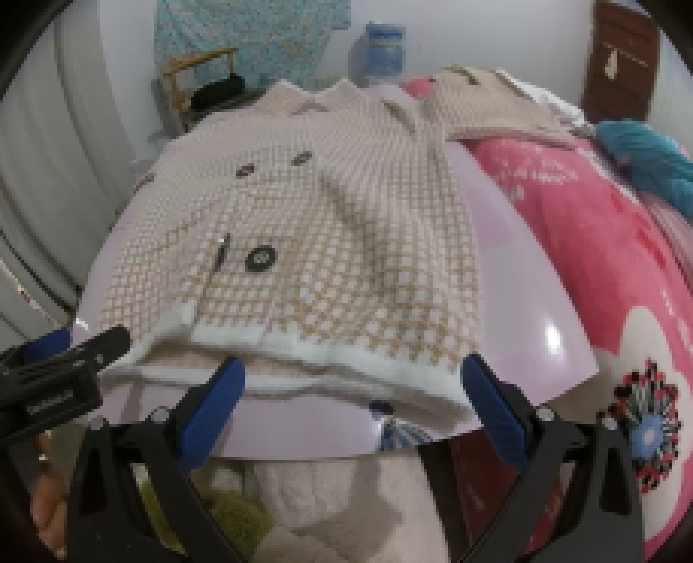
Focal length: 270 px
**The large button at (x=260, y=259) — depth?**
18.8 cm

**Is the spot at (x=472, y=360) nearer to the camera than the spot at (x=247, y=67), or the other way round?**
the spot at (x=472, y=360)

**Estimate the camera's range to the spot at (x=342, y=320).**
16.9 cm

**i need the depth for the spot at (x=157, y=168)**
29.4 cm

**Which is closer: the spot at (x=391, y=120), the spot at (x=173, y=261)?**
the spot at (x=173, y=261)

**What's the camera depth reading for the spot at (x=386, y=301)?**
17.1 cm

